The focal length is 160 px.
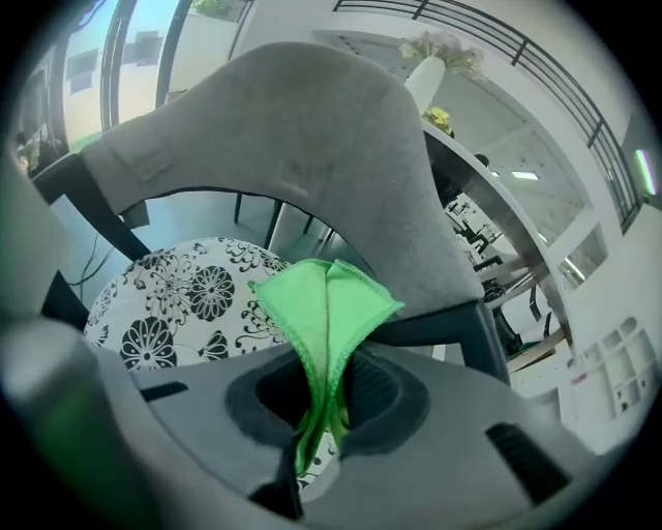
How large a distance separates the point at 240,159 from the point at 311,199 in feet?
0.423

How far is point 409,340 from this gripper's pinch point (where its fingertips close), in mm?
137

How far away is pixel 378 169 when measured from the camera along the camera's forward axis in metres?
0.183

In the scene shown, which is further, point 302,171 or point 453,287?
point 302,171

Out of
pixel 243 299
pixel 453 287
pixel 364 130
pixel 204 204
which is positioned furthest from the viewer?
pixel 204 204

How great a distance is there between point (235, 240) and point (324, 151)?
0.223 m

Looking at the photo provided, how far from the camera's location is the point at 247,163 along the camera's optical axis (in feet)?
0.656

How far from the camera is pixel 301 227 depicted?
1063mm

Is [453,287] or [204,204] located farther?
[204,204]

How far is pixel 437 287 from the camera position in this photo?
0.153 m

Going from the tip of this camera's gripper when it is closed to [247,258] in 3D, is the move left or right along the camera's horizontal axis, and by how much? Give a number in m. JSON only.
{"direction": "left", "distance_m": 0.133}

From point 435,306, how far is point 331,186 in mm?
217

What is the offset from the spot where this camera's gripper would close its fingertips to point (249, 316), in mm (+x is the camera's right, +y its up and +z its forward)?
(-105, -21, 91)

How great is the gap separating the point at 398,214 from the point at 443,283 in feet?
0.318

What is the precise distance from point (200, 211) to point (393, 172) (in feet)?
3.780

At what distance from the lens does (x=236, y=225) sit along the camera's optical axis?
862 mm

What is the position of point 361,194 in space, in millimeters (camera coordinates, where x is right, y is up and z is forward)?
(44, 97, 207)

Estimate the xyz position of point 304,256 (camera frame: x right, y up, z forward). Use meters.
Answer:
(-0.154, 0.042, 0.935)

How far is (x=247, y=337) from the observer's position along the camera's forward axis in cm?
17.8

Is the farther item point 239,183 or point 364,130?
point 239,183

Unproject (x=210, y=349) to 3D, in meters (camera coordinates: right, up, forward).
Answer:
(-0.145, -0.105, 0.148)

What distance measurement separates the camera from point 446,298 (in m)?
0.145

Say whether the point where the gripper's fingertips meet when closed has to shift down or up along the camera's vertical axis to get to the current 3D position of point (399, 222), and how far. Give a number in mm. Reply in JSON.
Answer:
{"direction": "up", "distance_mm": 105}

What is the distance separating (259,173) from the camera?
0.705 feet

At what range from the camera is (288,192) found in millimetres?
241

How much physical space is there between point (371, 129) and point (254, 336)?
0.312 metres

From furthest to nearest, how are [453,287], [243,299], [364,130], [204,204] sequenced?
[204,204]
[243,299]
[364,130]
[453,287]
